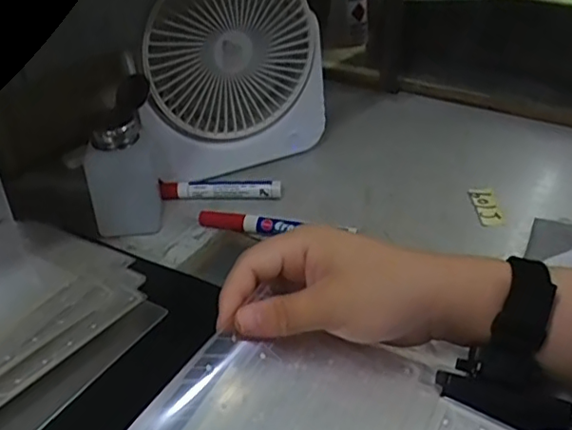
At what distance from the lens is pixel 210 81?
553 mm

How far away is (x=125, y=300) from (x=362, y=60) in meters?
0.591

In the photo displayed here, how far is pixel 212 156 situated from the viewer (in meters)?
0.591

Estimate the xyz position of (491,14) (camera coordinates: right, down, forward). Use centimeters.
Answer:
(25.0, -24.3, 71.6)

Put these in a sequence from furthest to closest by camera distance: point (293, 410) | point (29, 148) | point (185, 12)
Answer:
point (29, 148) > point (185, 12) > point (293, 410)

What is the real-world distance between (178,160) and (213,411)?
31.5cm

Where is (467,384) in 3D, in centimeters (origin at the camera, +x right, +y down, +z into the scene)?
(10.1, 9.5, 32.8)

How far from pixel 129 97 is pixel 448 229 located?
0.300 m

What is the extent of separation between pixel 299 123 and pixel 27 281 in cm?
31.7

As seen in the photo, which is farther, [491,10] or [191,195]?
[491,10]

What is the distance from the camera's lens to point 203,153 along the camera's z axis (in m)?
0.585

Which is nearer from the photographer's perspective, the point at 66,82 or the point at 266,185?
the point at 266,185

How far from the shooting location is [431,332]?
0.346m

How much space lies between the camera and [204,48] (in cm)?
53.4

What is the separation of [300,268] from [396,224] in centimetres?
20.6

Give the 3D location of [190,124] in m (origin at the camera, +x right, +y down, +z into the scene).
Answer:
(-0.092, -0.088, 0.570)

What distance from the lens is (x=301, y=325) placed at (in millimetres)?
334

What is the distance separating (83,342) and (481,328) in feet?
0.826

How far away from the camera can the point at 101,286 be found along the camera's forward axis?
1.355 ft

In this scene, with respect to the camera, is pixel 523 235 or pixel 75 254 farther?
pixel 523 235

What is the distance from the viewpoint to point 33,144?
25.71 inches

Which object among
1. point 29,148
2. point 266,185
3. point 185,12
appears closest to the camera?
point 185,12

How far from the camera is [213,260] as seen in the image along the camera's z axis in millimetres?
495
